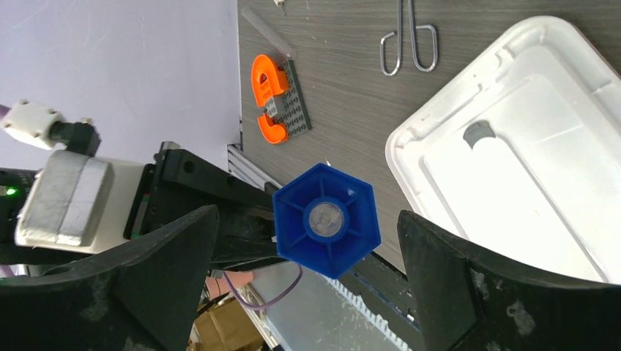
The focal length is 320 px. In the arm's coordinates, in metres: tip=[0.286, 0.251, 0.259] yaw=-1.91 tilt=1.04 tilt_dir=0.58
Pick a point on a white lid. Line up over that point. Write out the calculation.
White lid: pixel (521, 193)
Going straight down, the gripper lands at: (347, 199)
Offset right in the image ≈ 0.006 m
Offset up in the image ≈ -0.045 m
Image right, in the arm's axes = (cos(yaw), sin(yaw)) = (cos(-1.91), sin(-1.91)) = (-0.333, -0.943)
Image up, in the arm's axes = (-sin(yaw), cos(yaw)) = (0.943, -0.333)
Move = offset right × image right + offset up × image up = 0.006 × (-0.333, -0.943) + (-0.045) × (0.943, -0.333) = (-0.044, 0.009) m
Target = tip + move = (0.286, 0.251) + (-0.044, 0.009) = (0.242, 0.260) m
Length of the move = √((-0.044)² + 0.009²) = 0.045 m
Lined up before the move (within 0.02 m)? 0.045 ≥ 0.02, so no
